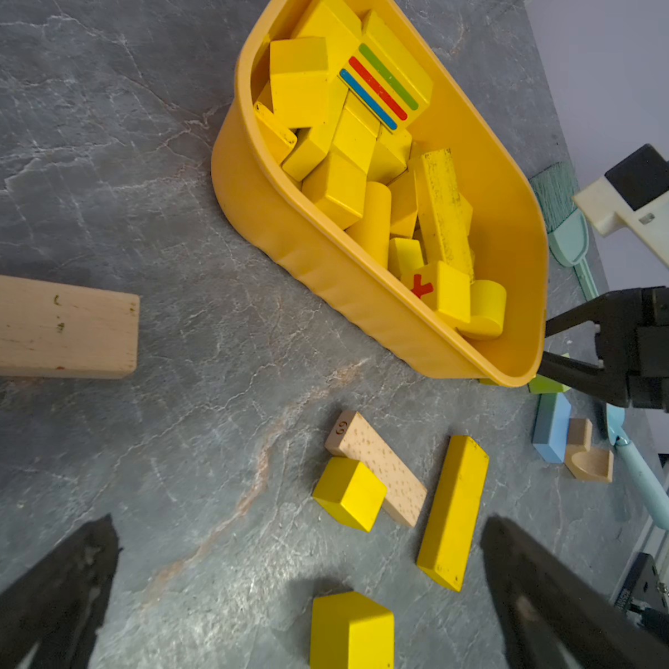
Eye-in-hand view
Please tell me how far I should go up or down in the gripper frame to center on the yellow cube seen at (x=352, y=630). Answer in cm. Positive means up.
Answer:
-10.9
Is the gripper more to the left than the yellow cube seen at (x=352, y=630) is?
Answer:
yes
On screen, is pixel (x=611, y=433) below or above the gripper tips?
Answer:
above
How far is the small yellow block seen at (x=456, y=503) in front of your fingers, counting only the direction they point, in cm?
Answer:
11.4
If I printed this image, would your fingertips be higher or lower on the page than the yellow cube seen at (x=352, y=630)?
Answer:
higher
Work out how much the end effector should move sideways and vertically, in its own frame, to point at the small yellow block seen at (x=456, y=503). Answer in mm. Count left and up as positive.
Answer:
-113, -123
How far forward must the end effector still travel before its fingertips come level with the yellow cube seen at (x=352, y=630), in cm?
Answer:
3.5
